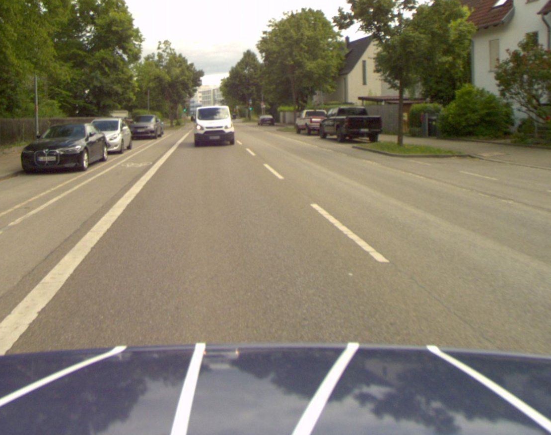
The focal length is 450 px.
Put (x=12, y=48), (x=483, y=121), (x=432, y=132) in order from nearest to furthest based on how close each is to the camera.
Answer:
(x=12, y=48) < (x=483, y=121) < (x=432, y=132)

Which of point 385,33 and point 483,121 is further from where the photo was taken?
point 483,121

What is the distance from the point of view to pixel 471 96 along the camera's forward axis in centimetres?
2172

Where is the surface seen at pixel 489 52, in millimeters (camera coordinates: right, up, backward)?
(11120, 8835, -24877)

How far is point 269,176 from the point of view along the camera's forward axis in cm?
1192

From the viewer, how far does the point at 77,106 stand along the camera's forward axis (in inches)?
1396

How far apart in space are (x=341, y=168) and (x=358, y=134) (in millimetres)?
10773

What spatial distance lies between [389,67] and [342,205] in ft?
36.6

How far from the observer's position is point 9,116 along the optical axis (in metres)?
17.9

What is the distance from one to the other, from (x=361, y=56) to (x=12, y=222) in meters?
54.4

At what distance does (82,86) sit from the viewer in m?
32.4

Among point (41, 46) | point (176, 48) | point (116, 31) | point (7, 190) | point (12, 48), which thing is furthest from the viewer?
point (176, 48)

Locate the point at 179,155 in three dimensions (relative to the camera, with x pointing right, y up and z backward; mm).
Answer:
(-4075, 2545, -18311)

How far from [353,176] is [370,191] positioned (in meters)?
2.19

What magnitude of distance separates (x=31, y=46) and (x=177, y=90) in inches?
1562

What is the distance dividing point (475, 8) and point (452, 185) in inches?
933

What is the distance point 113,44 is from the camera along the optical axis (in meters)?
33.1

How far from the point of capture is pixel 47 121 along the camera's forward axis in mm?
21174

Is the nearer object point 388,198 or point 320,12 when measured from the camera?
point 388,198

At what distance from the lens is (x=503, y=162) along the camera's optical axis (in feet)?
51.2

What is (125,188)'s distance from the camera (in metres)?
10.3

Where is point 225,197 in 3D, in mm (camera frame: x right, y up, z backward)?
(-1066, 418, -9147)

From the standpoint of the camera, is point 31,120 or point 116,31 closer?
point 31,120
